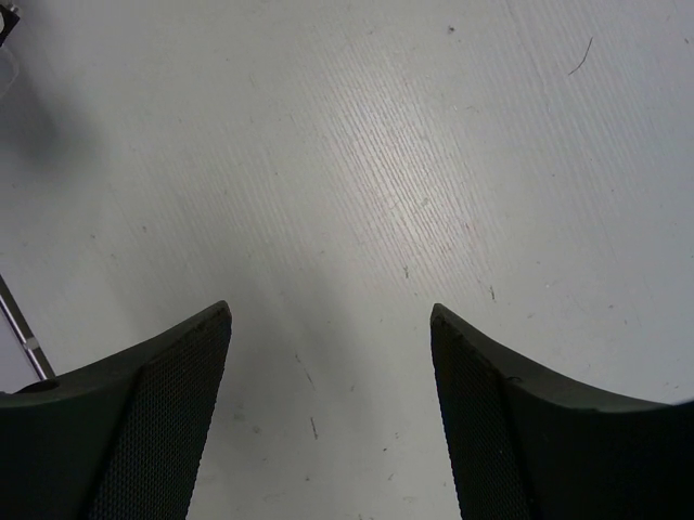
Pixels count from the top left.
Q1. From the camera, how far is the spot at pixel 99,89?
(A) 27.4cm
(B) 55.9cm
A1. A

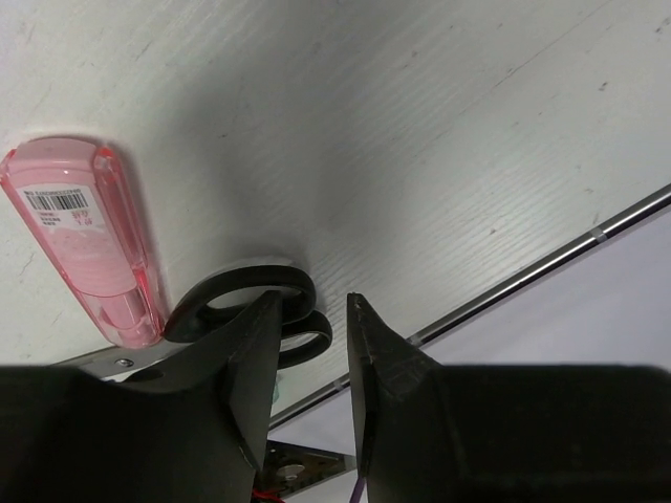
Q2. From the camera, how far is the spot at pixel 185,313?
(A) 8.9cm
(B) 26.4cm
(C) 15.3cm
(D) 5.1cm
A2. C

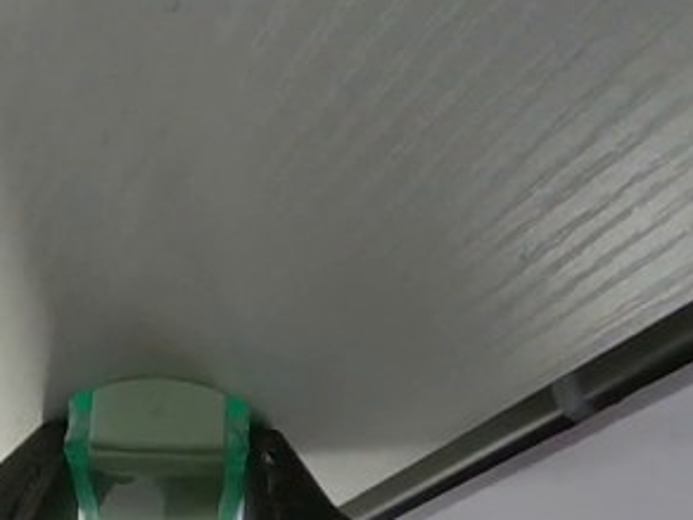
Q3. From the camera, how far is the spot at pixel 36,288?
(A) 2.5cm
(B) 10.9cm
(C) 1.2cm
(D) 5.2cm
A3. B

